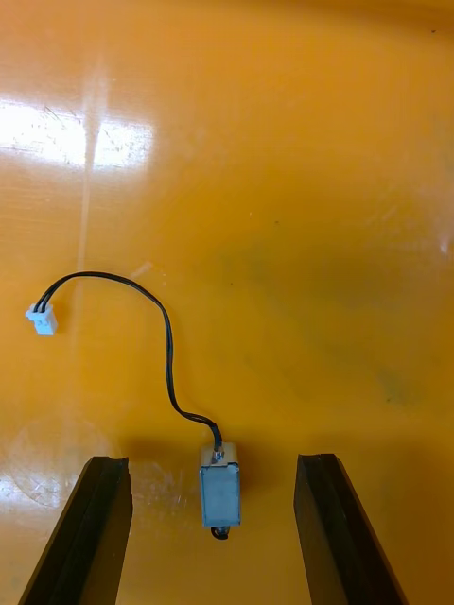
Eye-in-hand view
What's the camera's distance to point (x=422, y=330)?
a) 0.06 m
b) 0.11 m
b)
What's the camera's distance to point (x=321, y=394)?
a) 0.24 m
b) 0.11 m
b)
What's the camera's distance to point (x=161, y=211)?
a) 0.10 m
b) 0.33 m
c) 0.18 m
a)
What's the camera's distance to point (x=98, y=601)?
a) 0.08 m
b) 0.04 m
a)
